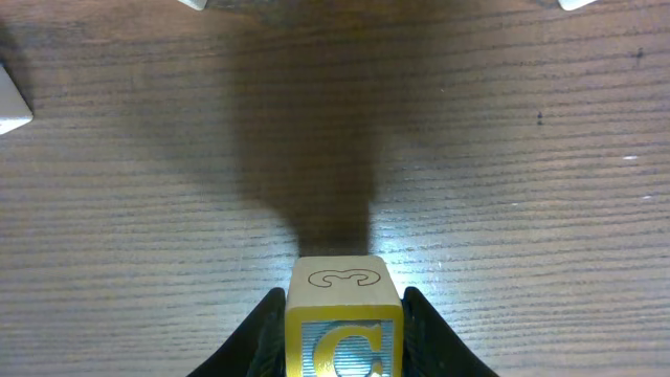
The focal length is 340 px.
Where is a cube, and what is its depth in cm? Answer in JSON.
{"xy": [342, 329], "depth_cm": 7.8}
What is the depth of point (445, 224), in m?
0.13
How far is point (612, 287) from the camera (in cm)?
13.5
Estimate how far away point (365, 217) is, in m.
0.12
